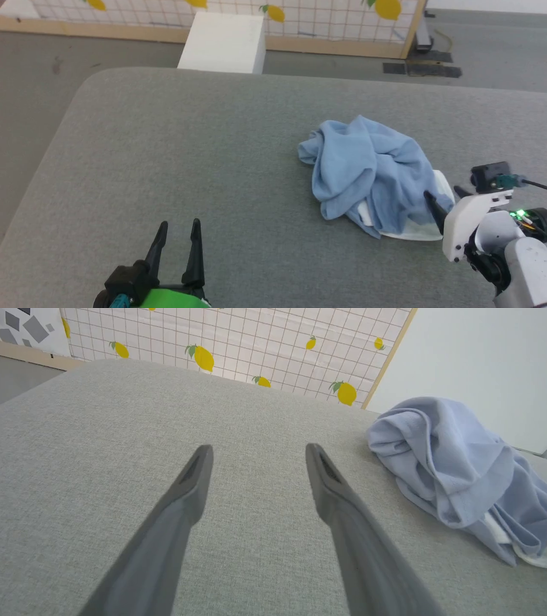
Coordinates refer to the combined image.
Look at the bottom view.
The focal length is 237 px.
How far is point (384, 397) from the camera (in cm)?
113.4
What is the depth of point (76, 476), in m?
0.208
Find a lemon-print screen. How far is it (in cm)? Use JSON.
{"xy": [230, 317], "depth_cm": 84.1}
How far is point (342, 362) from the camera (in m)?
0.887
